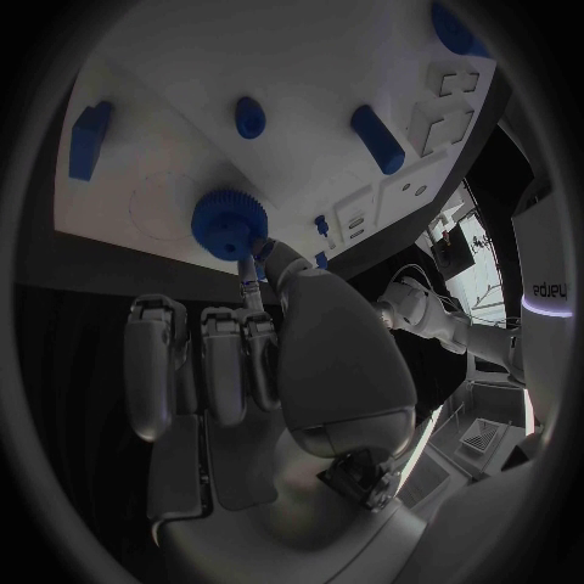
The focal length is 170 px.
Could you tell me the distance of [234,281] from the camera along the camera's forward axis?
26.7 centimetres

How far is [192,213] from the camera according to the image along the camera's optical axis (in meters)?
0.115

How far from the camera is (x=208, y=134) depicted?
0.207ft

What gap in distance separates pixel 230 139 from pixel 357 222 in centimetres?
20.2

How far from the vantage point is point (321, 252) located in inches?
11.66

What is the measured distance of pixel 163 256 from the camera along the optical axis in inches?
5.44

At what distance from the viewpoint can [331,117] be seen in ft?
0.249

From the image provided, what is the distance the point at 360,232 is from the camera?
0.260 metres

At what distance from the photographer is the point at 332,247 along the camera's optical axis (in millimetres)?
250

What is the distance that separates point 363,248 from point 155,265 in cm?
41.2

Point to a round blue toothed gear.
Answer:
(229, 222)

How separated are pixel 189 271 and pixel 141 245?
0.247ft

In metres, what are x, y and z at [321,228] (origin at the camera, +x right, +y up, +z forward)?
(0.043, 0.062, 0.192)

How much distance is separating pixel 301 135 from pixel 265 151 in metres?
0.023

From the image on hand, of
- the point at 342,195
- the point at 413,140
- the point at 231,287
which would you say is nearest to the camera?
the point at 413,140

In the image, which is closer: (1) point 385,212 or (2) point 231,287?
(1) point 385,212

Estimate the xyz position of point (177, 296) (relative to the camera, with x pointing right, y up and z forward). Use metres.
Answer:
(-0.172, -0.006, 0.227)

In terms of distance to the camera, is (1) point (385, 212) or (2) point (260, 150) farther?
(1) point (385, 212)
